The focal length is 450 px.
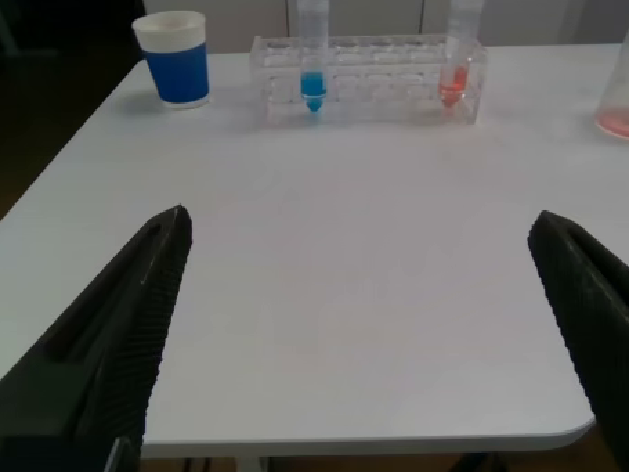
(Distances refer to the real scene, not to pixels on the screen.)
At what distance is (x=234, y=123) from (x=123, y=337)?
0.45 meters

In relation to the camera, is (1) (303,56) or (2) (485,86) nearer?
(1) (303,56)

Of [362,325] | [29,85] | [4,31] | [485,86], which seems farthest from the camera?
[4,31]

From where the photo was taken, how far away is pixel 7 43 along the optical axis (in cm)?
310.1

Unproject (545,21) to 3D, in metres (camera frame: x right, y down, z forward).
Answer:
(0.566, -0.525, 1.085)

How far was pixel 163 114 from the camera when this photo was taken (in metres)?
0.52

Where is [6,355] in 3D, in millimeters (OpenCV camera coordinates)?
(-189, 73, 272)

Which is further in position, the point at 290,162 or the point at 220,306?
the point at 290,162

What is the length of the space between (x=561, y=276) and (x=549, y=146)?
1.304 feet

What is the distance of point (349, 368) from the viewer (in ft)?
0.84

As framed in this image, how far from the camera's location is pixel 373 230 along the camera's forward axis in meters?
0.35

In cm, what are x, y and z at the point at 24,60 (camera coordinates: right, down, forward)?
(-188.7, -114.2, 290.5)

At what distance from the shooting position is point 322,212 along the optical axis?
14.55 inches

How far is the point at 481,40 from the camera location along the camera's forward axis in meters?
1.21

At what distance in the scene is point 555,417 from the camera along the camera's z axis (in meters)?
0.23

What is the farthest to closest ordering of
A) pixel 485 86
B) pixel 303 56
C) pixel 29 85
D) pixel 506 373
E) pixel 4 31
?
pixel 4 31
pixel 29 85
pixel 485 86
pixel 303 56
pixel 506 373

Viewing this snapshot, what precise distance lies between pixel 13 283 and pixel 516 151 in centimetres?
44.5

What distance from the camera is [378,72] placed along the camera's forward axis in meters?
0.46

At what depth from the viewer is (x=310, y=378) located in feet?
0.83

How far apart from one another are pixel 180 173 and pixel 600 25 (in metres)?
1.23

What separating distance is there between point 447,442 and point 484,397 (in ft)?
0.11

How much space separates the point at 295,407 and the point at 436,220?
0.625 ft

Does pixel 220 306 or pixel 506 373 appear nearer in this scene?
pixel 506 373
